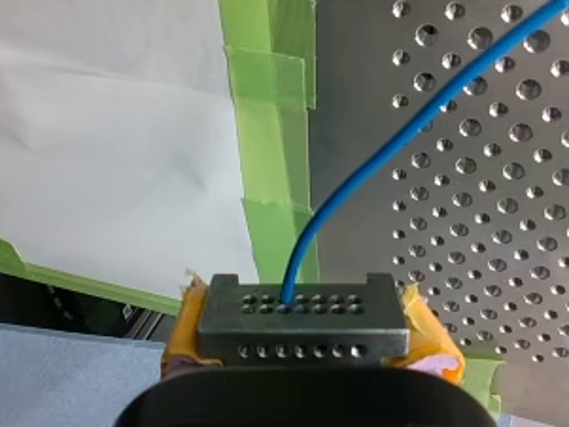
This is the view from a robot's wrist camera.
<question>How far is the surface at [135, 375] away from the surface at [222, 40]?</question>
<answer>It's about 310 millimeters.</answer>
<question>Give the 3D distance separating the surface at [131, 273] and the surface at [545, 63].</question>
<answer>Looks like 333 millimeters.</answer>
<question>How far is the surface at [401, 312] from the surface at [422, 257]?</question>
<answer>It comes to 202 millimeters.</answer>
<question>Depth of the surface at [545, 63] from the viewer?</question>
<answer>Roughly 217 millimeters from the viewpoint.</answer>
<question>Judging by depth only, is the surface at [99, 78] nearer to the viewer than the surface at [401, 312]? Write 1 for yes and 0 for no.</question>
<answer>0</answer>
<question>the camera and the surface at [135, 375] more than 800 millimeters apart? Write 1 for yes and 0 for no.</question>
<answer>0</answer>
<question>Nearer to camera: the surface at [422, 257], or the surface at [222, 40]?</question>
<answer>It's the surface at [222, 40].</answer>
